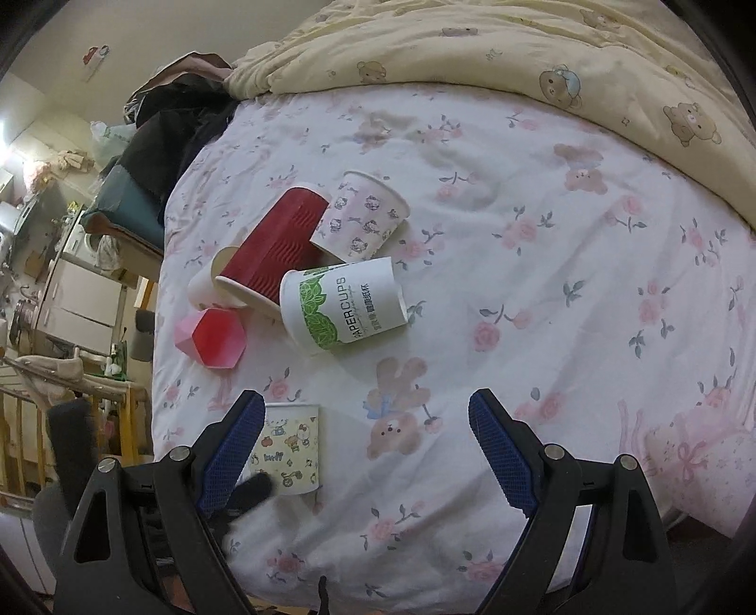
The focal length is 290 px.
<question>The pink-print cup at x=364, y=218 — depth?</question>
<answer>22.3 cm.</answer>
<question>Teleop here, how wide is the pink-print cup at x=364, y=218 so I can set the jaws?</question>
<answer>6.0 cm.</answer>
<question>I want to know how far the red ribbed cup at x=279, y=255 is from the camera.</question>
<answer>24.2 cm.</answer>
